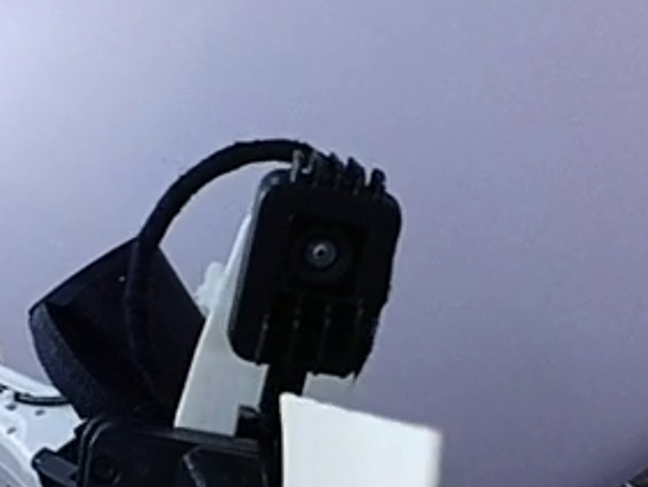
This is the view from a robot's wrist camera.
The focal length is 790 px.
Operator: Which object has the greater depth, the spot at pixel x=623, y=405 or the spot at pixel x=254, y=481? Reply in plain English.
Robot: My answer is the spot at pixel x=623, y=405.
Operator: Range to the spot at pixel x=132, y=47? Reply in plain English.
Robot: About 664 mm from the camera.
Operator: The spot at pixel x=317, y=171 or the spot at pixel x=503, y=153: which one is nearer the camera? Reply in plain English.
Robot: It's the spot at pixel x=317, y=171.
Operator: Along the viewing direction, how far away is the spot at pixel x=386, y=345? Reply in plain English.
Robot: 697 mm from the camera.
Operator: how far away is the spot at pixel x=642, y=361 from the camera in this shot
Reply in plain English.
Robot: Close to 725 mm.
